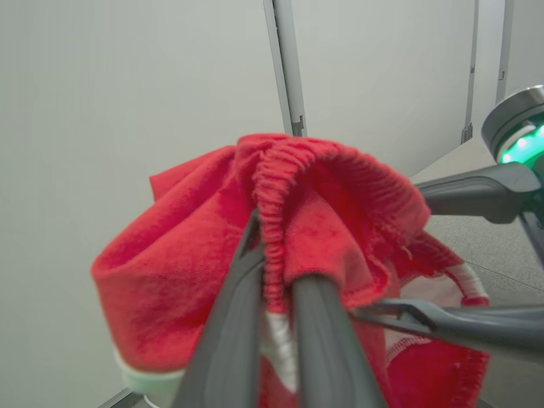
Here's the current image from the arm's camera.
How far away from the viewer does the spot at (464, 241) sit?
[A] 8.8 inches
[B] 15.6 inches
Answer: B
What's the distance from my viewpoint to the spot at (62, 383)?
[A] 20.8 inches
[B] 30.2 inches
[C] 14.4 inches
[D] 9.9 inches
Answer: A
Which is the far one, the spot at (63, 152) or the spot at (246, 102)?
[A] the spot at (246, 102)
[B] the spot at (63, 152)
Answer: A
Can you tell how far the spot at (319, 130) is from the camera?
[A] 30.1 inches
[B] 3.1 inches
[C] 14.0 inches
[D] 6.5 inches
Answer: A
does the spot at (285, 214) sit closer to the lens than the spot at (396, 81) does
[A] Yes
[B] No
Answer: A
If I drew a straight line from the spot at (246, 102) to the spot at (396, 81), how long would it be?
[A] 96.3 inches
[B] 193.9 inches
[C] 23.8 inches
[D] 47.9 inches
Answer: C
